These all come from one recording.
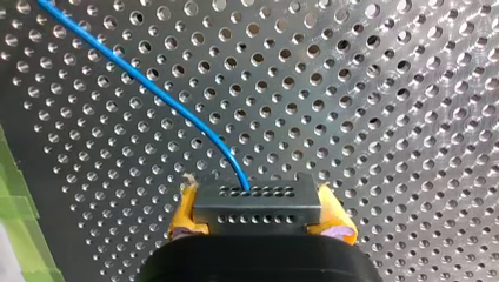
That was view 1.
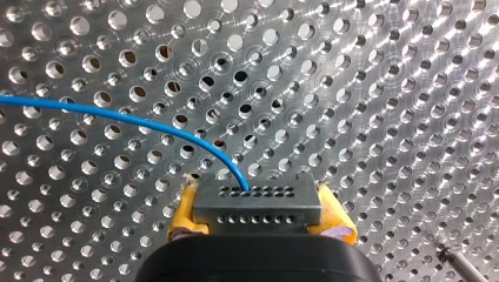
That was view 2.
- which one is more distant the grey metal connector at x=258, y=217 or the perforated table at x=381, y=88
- the perforated table
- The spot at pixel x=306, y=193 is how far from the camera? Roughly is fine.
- 124 mm
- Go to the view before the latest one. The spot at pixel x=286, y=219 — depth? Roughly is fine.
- 121 mm
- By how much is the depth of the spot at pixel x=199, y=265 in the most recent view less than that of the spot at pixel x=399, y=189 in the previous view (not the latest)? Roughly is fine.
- 215 mm
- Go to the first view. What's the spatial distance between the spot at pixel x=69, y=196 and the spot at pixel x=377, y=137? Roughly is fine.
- 273 mm
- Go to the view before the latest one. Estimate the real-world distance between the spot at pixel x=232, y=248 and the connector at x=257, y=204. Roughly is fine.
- 36 mm
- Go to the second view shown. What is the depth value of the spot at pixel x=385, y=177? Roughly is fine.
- 241 mm
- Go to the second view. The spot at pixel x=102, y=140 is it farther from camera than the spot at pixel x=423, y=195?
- no
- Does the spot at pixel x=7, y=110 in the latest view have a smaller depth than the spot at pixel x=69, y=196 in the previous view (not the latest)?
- yes
